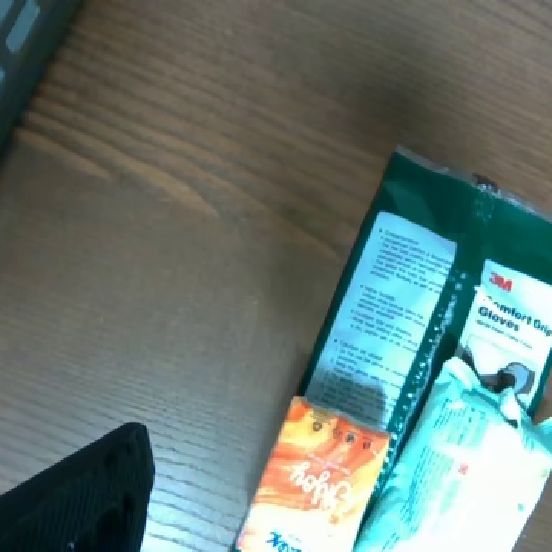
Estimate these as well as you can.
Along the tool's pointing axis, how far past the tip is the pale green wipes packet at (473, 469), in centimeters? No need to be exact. 11 cm
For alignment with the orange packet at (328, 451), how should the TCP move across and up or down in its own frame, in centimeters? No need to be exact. left 1 cm, down 10 cm
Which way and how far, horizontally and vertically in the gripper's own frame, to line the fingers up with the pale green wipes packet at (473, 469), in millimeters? right 62 mm, down 123 mm
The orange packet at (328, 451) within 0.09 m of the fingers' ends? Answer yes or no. no
